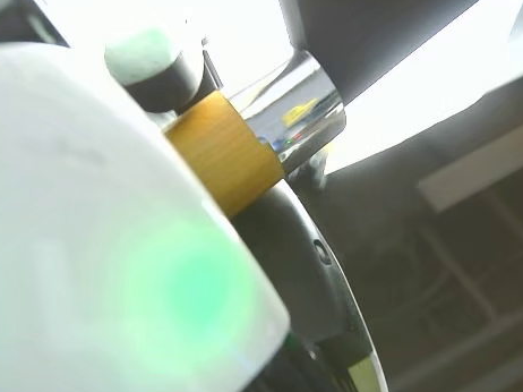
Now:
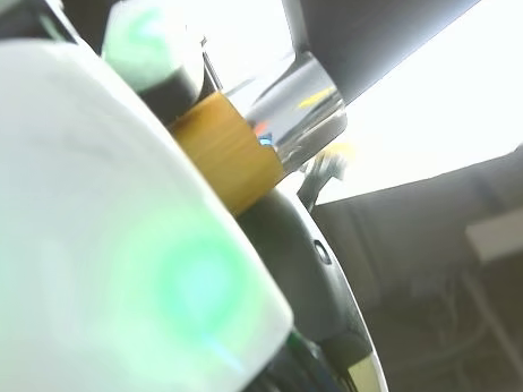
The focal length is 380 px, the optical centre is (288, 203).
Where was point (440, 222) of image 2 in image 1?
[393, 177]
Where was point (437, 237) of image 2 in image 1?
[392, 192]
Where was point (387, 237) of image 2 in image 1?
[343, 199]
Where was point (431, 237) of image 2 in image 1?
[386, 193]
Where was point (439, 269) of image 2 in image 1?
[398, 223]
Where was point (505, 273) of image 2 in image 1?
[460, 218]
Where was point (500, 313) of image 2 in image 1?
[460, 257]
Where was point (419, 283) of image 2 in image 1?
[380, 241]
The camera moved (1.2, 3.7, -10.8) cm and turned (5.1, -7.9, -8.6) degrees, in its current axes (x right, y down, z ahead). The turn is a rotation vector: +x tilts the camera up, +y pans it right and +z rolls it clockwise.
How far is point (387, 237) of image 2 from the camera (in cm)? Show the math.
Same point in image 1: (343, 199)
Lens distortion: small
With the camera's turn undone = (343, 199) rotated by (-5.1, 7.9, 8.6) degrees = (396, 246)
Parallax in x = 396 − 387 = 9 px, too small to triangulate
Estimated depth ≈ 221.4 cm
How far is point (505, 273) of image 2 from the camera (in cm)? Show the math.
Same point in image 1: (460, 218)
Lens distortion: too large to triangulate
Estimated depth ≈ 201.5 cm
